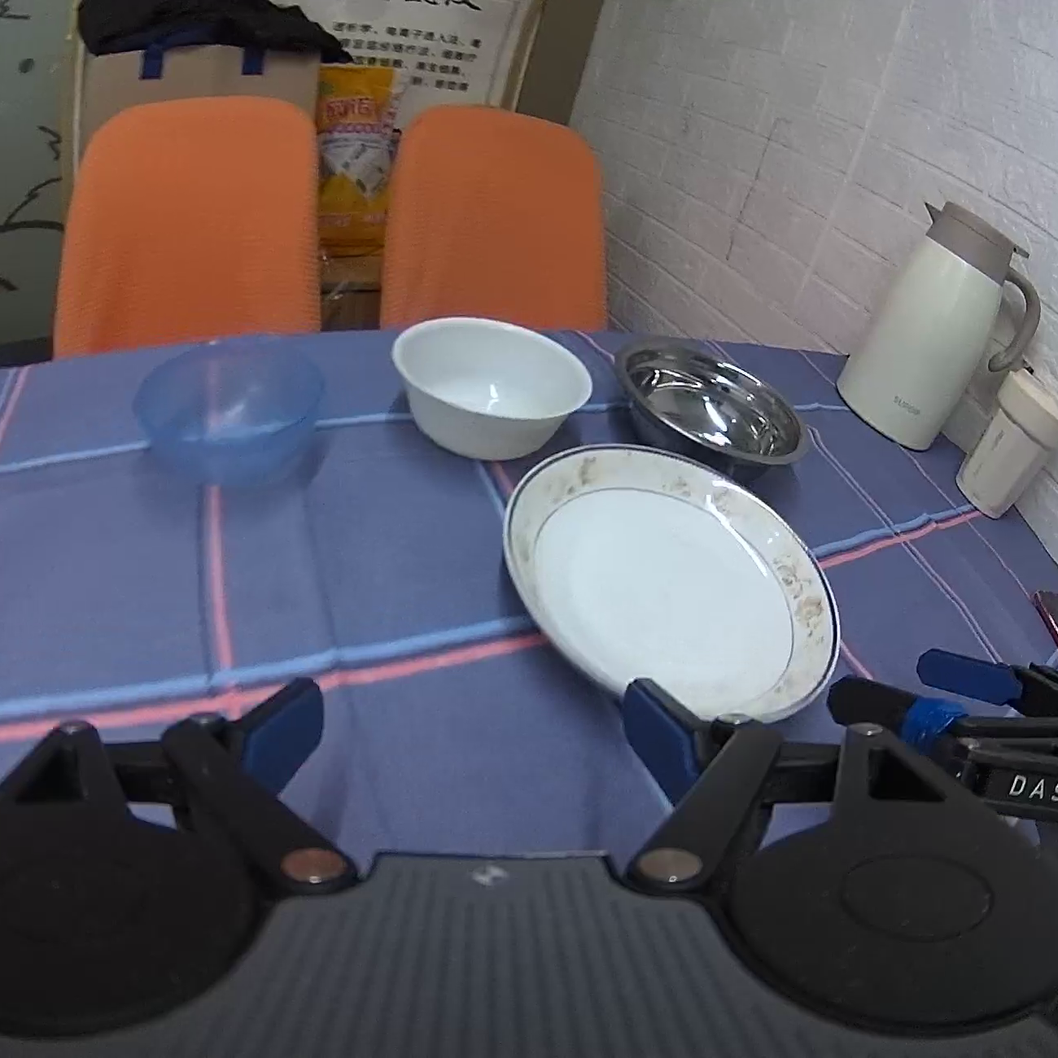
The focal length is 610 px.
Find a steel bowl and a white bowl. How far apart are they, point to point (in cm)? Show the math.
Steel bowl: at (713, 408), depth ≈ 41.0 cm
White bowl: at (491, 385), depth ≈ 37.7 cm
Gap across the image ≈ 15.9 cm
Depth gap = 41.0 − 37.7 = 3.3 cm
Total distance = √(gap across the image² + depth gap²) = √(15.9² + 3.3²) = 16.2 cm
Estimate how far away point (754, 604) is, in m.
0.297
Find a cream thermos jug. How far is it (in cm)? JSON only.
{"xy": [941, 326], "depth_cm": 44.1}
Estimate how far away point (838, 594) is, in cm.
32.7
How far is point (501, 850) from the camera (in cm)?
19.0
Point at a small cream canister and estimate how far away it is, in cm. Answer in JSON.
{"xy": [1014, 444], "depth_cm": 41.8}
